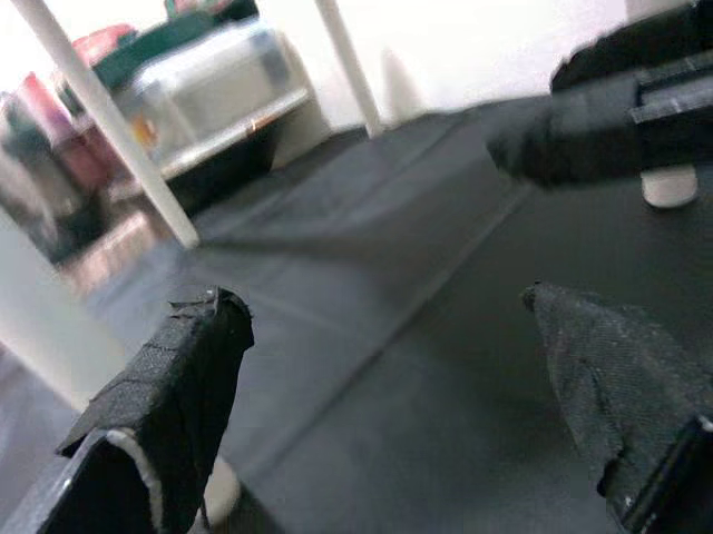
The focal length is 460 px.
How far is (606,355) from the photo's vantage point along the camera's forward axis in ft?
0.244

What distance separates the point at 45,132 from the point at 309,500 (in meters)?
1.115

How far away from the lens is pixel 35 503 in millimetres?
54

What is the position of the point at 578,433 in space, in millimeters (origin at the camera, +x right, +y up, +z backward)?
(40, -31, -80)

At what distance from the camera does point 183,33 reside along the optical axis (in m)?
0.779

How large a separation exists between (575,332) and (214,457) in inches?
2.77

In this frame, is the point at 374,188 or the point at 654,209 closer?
the point at 654,209

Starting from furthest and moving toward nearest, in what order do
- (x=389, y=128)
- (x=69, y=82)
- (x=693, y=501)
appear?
(x=389, y=128)
(x=69, y=82)
(x=693, y=501)

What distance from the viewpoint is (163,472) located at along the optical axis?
0.209 feet

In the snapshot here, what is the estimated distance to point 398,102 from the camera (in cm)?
80.9

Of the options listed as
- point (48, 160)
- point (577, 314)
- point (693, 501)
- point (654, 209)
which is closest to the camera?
point (693, 501)

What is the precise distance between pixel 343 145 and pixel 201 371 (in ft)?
2.304

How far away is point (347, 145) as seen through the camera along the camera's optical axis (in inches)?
28.96

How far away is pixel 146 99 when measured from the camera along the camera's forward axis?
79.7 cm

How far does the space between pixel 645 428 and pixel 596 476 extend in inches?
0.57

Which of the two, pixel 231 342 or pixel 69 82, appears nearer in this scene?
pixel 231 342

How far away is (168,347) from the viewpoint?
7.3cm

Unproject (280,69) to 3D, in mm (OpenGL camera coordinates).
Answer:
(-155, 390, -903)

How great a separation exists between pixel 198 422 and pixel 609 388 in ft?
0.224

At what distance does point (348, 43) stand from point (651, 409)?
83.2 centimetres

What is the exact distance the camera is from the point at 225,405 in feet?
0.276

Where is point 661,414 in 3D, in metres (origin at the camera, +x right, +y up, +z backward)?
(0.043, -0.022, -0.062)
